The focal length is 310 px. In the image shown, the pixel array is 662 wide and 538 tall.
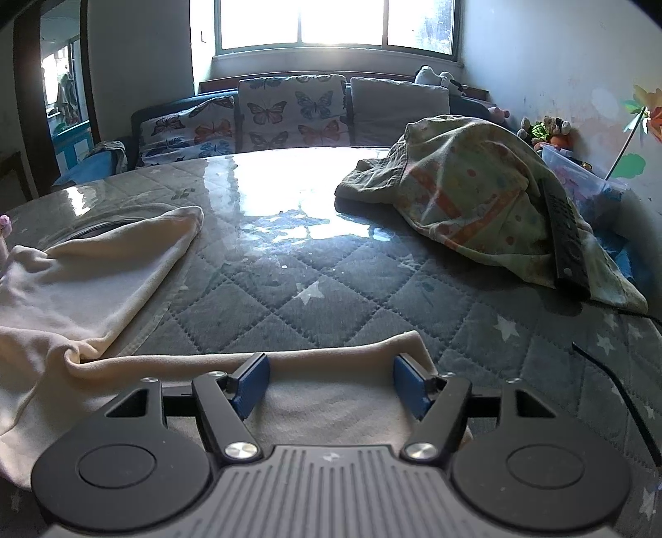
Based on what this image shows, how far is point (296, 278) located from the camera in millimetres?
228

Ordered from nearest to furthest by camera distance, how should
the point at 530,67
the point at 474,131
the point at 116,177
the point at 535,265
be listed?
the point at 535,265 → the point at 474,131 → the point at 116,177 → the point at 530,67

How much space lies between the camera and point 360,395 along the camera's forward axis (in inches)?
5.23

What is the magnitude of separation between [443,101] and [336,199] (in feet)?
5.37

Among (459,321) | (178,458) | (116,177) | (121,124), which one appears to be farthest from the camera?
(121,124)

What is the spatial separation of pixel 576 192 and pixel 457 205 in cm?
121.2

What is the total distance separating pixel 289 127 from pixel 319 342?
1.57 m

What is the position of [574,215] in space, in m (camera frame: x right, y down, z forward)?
(0.301, -0.089, 0.287)

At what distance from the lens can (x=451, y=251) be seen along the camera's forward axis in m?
0.26

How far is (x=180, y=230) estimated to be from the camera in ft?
0.88

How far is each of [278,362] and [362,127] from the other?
5.521 ft

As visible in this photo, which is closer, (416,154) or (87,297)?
(87,297)

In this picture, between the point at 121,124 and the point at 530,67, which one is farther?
the point at 121,124

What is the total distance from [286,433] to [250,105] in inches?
67.41

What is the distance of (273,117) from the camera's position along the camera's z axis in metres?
1.44

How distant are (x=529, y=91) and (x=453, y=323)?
201.0cm

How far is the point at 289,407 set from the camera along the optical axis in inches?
5.05

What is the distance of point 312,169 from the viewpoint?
0.41 metres

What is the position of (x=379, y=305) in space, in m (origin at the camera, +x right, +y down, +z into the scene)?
(0.032, 0.012, 0.209)

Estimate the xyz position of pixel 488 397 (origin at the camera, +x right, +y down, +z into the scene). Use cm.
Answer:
(4.8, 3.4, 8.1)

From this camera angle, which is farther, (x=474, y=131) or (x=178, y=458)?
(x=474, y=131)

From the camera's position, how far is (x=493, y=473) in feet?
0.15

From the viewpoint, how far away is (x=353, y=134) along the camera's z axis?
1.56 m
